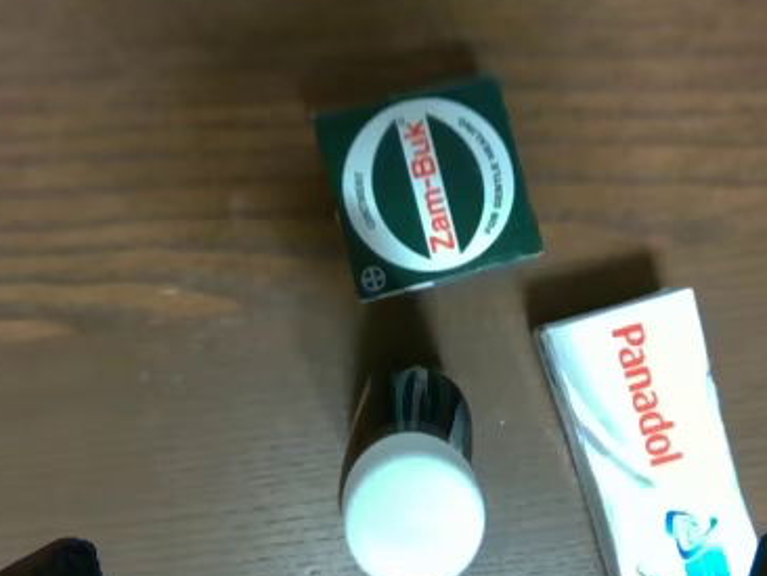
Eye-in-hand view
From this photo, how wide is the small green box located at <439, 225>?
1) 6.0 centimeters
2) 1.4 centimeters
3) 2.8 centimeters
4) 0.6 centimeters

1

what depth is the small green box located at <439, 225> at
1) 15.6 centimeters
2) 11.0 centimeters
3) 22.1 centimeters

3

